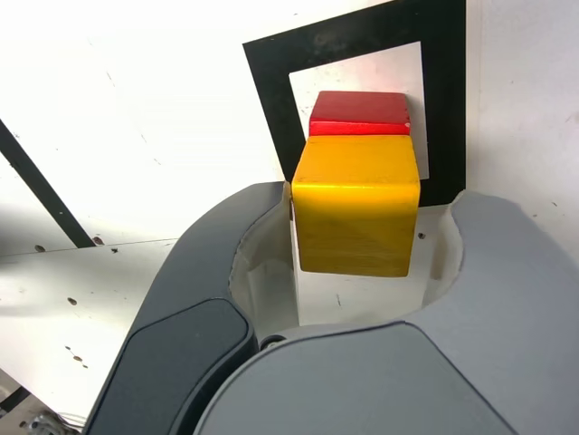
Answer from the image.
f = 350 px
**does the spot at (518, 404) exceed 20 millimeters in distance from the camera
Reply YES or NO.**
YES.

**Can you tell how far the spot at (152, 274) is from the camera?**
28.6 centimeters.

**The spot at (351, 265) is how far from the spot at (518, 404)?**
7.9 centimeters.

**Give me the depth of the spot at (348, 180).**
11.3 centimeters.

